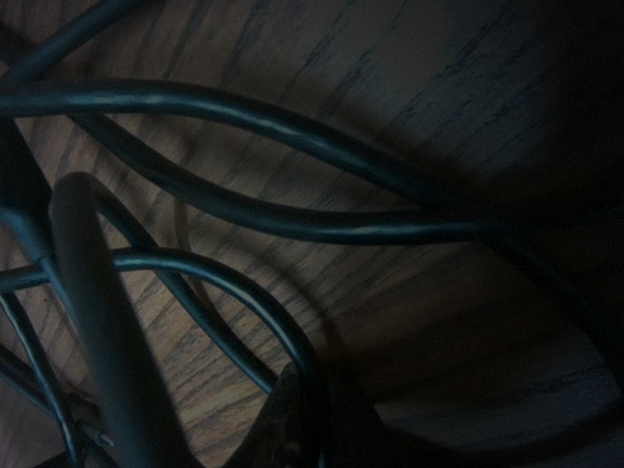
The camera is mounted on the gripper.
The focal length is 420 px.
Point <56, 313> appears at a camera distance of 15.1 centimeters.
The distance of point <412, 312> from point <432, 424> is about 2.8 centimeters.
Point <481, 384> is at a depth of 7.9 centimeters.
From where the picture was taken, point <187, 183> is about 8.0 centimeters away.
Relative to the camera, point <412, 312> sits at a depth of 8.0 centimeters.
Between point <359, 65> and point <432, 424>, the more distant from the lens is point <432, 424>.
